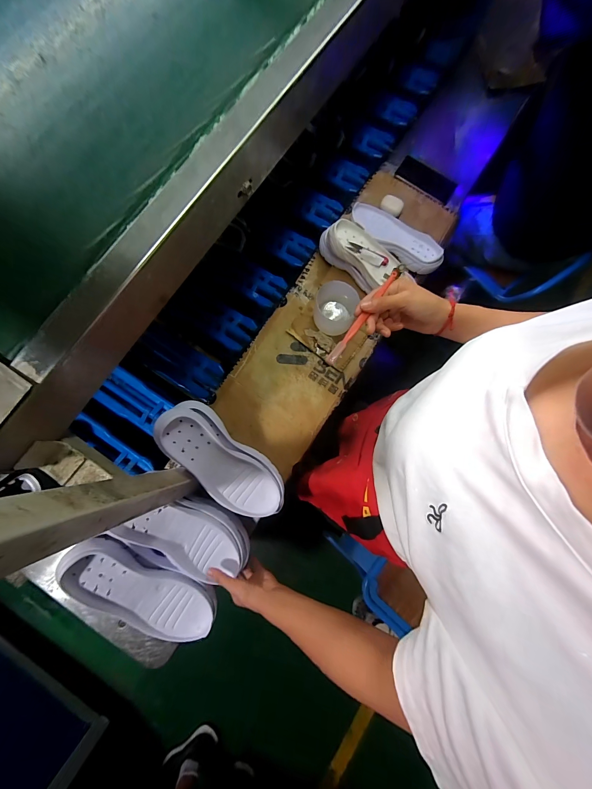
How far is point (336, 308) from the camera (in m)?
0.60
